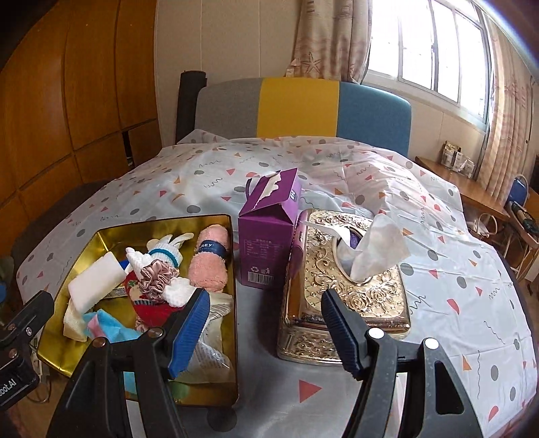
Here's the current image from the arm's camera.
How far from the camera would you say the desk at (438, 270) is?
In this image, the depth of the desk at (438, 270) is roughly 30.2 cm.

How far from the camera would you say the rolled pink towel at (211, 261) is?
In this image, the depth of the rolled pink towel at (211, 261) is roughly 26.4 cm.

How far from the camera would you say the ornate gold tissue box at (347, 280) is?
In this image, the depth of the ornate gold tissue box at (347, 280) is roughly 16.8 cm.

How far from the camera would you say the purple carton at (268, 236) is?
In this image, the depth of the purple carton at (268, 236) is roughly 22.2 cm.

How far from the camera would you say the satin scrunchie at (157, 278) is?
In this image, the depth of the satin scrunchie at (157, 278) is roughly 19.5 cm.

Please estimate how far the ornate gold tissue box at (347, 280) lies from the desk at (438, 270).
The distance from the ornate gold tissue box at (347, 280) to the desk at (438, 270) is 30.8 cm.

